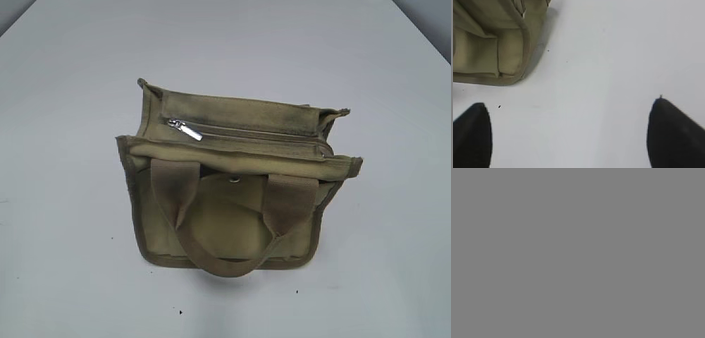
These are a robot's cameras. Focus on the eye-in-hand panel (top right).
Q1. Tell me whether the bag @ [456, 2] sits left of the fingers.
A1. Yes.

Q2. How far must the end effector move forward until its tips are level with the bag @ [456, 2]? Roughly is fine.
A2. 0.20 m along the approach axis.

